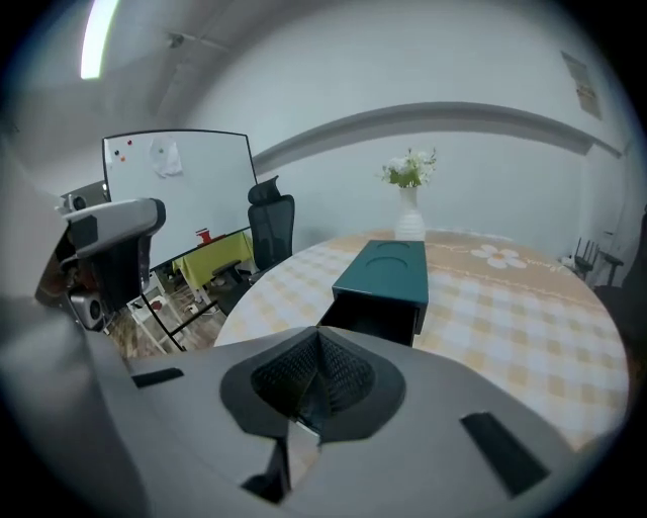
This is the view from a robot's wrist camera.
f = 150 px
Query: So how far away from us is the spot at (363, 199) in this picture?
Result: 1.189 m
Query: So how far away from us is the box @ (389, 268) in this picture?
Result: 0.267 m
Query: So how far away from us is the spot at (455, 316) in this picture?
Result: 0.201 m
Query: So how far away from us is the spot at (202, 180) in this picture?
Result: 0.915 m
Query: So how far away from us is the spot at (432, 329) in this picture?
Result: 0.196 m
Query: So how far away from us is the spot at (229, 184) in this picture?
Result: 1.127 m
